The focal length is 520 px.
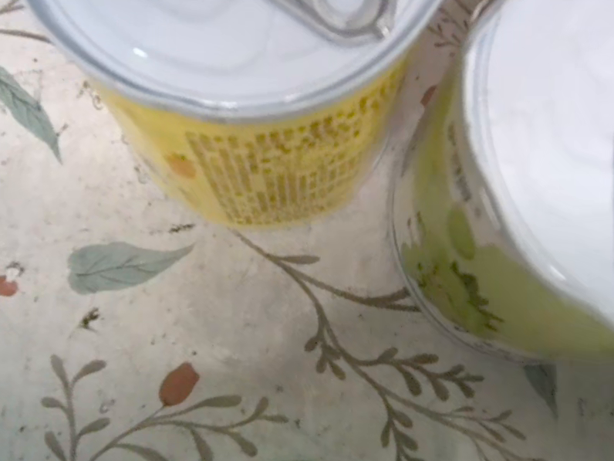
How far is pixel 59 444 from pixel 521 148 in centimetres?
12.1

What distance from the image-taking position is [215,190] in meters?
0.113

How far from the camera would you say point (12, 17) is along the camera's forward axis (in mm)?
154

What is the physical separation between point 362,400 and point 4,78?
0.124m

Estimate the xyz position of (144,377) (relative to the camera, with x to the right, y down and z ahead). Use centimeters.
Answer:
(-4.1, 3.6, 13.0)

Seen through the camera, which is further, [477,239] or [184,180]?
[184,180]

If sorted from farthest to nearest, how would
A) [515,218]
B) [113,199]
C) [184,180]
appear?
[113,199], [184,180], [515,218]

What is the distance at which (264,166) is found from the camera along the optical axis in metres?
0.101

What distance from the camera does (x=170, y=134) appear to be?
0.092m

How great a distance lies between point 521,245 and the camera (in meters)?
0.078

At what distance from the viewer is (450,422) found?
12.9 cm

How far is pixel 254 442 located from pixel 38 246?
7.3 cm

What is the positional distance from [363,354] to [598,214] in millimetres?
69

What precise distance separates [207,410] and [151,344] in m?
0.022

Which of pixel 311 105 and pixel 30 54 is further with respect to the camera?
pixel 30 54

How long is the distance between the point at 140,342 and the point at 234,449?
3.5 centimetres

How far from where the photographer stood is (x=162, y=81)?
0.276 ft

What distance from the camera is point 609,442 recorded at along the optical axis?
0.421 ft

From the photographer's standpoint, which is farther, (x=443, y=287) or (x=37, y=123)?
(x=37, y=123)

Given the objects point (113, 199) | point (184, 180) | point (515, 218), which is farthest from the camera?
point (113, 199)

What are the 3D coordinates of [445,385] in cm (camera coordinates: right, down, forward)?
(3.7, 3.9, 13.1)

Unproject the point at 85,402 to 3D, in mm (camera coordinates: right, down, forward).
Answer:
(-56, 41, 128)

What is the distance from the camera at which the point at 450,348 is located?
5.26 inches
